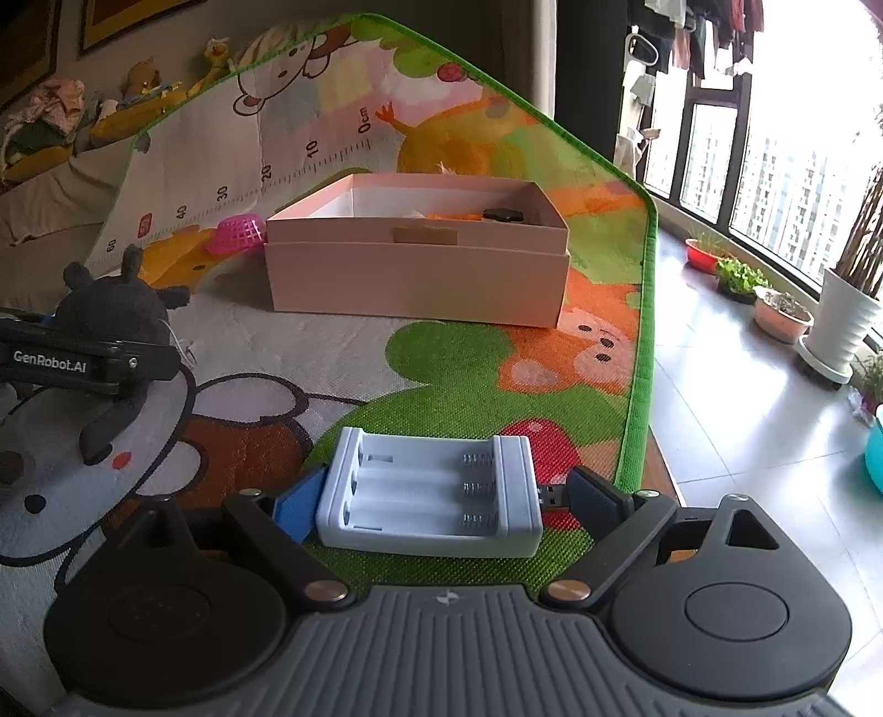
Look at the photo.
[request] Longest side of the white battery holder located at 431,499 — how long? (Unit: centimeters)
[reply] About 6.6 centimeters
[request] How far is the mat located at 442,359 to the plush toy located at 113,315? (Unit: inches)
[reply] About 7.3 inches
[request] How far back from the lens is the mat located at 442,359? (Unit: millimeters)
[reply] About 233 millimeters
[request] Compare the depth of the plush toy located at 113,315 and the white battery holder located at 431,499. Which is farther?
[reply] The plush toy
